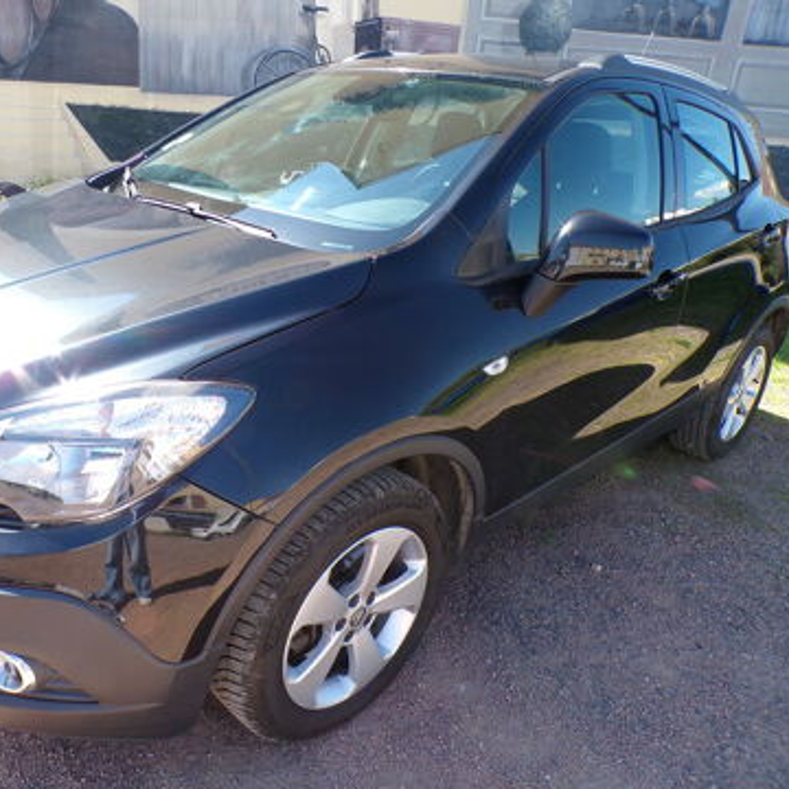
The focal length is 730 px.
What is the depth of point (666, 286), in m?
2.250
